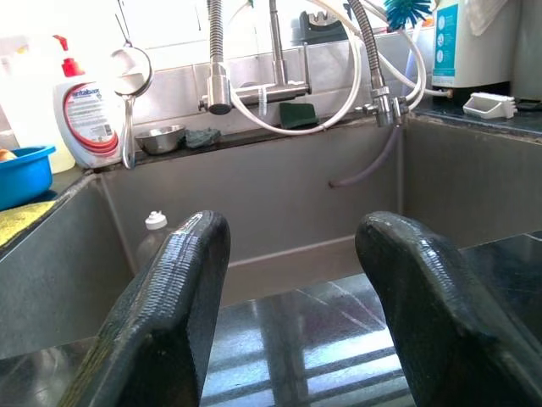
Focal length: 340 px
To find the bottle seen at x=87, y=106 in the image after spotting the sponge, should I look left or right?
left
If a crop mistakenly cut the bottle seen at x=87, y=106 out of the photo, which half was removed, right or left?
left
